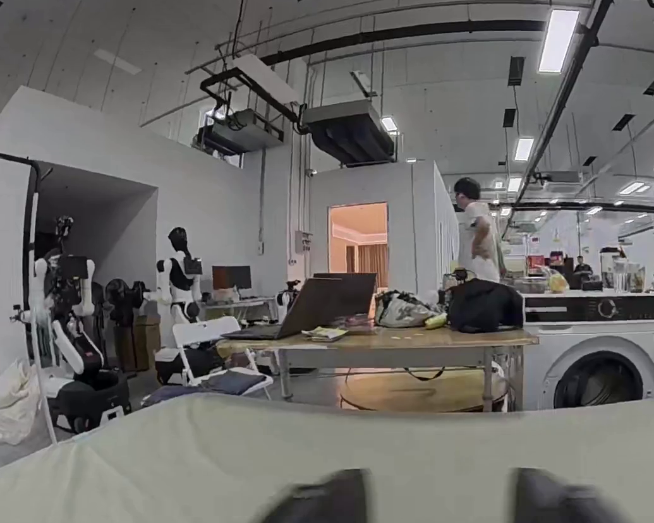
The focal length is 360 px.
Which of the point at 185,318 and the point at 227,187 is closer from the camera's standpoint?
the point at 185,318

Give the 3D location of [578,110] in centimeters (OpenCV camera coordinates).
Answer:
(532.1, -372.6, 635.5)

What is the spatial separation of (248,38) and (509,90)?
17.167 ft

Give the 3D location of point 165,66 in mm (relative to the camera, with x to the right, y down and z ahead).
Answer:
(-3083, -3478, 5670)

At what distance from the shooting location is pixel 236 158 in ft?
21.541

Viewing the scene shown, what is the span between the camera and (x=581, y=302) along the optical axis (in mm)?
957

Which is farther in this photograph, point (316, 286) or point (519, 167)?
point (519, 167)

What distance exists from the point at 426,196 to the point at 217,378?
5086 mm

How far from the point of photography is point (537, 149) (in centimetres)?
620.1

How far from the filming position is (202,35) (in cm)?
548.2

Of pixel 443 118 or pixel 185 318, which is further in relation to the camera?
pixel 443 118

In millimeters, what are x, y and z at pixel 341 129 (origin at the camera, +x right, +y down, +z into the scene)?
(136, -1993, 5320)

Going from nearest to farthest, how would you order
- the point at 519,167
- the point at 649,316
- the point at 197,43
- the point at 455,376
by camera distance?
the point at 649,316, the point at 455,376, the point at 197,43, the point at 519,167

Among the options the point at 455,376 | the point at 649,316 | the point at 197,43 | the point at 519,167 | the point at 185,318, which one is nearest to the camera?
the point at 649,316

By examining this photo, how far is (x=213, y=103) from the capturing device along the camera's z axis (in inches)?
222.37

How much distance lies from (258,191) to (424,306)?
5559 mm

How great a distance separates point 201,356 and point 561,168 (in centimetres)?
798.5

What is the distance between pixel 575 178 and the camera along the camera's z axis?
6528 mm

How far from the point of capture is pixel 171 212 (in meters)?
4.896

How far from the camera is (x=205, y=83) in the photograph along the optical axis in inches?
180.69

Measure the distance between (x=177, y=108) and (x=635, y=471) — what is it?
22.162ft

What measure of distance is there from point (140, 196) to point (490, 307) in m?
5.032

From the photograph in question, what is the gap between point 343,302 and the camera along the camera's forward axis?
1364 mm
